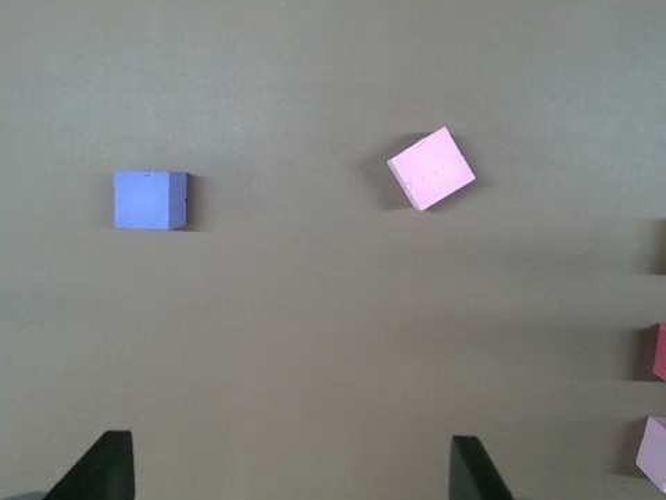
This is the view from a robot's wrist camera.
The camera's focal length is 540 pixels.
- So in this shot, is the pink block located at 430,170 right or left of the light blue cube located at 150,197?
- Right.
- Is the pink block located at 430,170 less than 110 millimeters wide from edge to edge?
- Yes.
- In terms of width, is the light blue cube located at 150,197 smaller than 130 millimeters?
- Yes.
